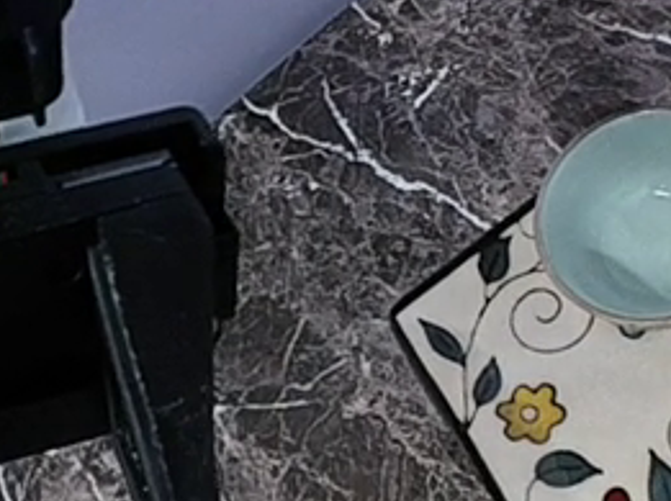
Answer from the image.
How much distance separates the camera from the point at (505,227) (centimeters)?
50.3 centimeters.
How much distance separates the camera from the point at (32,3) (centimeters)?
10.3 centimeters.
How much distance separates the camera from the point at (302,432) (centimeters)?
50.6 centimeters.
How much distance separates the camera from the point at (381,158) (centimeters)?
59.6 centimeters.
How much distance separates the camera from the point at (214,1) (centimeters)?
68.8 centimeters.
